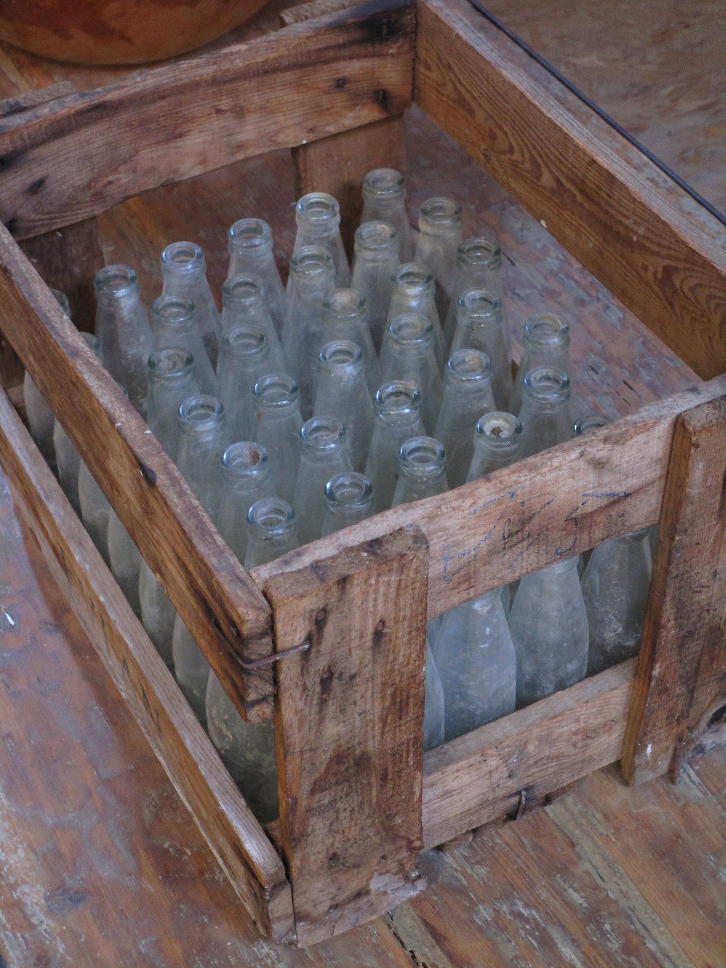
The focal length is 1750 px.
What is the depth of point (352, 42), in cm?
133.5
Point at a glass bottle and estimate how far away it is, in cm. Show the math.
Location: (44, 411)
Edges: (51, 289), (76, 512)
Span in the image = sqrt((76 - 51)^2 + (512 - 289)^2) = 224 px
Actual span ≈ 17.5 cm
Depth = focal length * actual span / span in the image = 1750 * 17.5 / 224 = 136.7 cm
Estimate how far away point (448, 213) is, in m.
1.313
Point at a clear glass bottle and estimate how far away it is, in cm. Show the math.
Location: (306, 317)
Edges: (306, 418), (312, 246)
Span in the image = sqrt((312 - 306)^2 + (418 - 246)^2) = 172 px
Actual span ≈ 12.7 cm
Depth = focal length * actual span / span in the image = 1750 * 12.7 / 172 = 129.2 cm
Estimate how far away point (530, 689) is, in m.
1.207
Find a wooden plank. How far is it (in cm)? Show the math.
Location: (351, 732)
Edges: (340, 932), (363, 543)
Span in the image = sqrt((363 - 340)^2 + (932 - 543)^2) = 390 px
Actual span ≈ 22.7 cm
Depth = focal length * actual span / span in the image = 1750 * 22.7 / 390 = 101.9 cm
